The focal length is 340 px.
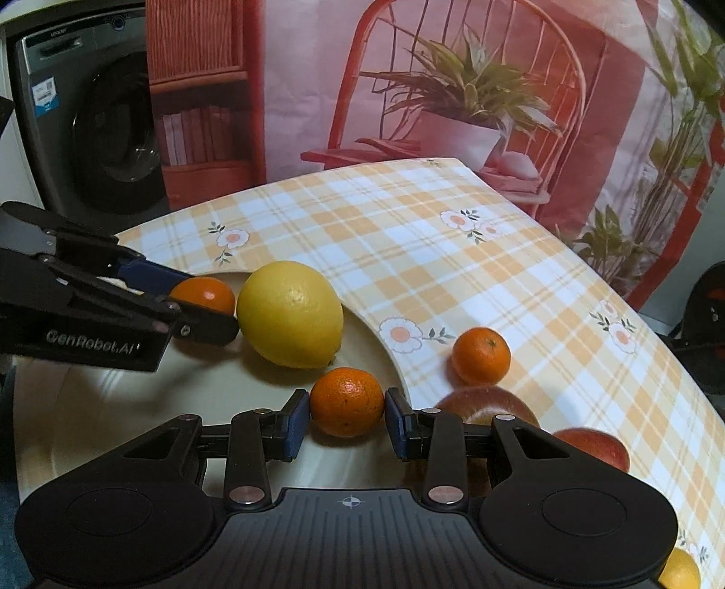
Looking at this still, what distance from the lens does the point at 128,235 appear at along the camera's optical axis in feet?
0.913

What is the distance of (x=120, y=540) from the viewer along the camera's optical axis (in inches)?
1.44

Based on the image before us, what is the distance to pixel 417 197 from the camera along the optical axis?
0.361m

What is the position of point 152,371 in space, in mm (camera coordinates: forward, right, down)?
(113, -75, 21)

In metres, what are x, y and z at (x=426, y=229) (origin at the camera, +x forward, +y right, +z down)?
(0.316, 0.077, -0.084)

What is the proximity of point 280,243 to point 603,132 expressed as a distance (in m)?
0.603

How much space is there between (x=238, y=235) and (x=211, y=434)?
0.232 meters

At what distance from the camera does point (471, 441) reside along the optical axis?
87 millimetres

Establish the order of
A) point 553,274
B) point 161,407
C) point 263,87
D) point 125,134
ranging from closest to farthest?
point 161,407 < point 553,274 < point 263,87 < point 125,134

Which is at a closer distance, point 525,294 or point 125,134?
point 525,294

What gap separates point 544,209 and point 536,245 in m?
0.317

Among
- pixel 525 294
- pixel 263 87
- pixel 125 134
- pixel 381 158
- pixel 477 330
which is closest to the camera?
pixel 477 330

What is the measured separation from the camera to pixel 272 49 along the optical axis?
37.4 cm

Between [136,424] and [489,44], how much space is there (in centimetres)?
60.2

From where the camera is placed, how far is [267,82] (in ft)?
1.361

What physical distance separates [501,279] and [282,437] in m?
0.250

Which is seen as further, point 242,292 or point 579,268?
point 579,268

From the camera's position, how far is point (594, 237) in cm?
57.7

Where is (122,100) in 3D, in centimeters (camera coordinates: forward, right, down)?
(63.2, -62.3, -59.7)

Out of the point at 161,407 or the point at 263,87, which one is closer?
the point at 161,407

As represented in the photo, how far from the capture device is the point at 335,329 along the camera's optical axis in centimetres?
17.7

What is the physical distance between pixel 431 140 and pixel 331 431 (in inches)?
19.72

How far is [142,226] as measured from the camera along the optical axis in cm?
29.0
